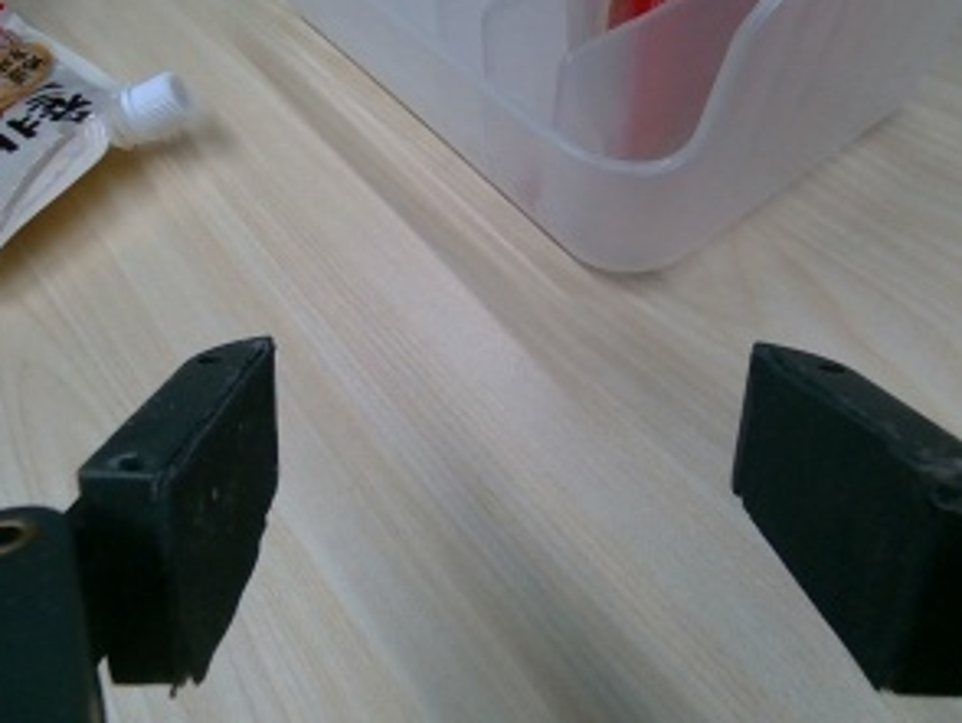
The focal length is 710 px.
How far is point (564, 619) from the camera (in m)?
0.154
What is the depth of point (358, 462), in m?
0.181
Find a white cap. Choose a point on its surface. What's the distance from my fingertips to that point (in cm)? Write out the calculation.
Where the fingertips would meet: at (494, 372), depth ≈ 11.2 cm
White cap: at (152, 103), depth ≈ 24.2 cm
Forward = object depth − fingertip depth = 24.2 − 11.2 = 13.0 cm
Right of the fingertips ≈ -10.6 cm
Down from the fingertips ≈ -8.4 cm
Straight-line distance = √(forward² + right² + down²) = √(13.0² + (-10.6)² + (-8.4)²) = 18.8 cm
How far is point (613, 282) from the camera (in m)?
0.203
